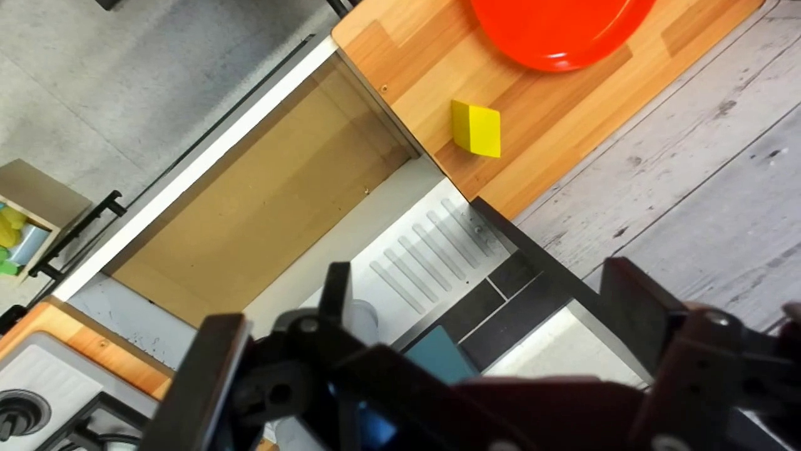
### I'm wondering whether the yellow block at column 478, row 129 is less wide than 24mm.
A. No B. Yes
A

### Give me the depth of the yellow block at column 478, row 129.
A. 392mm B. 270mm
A

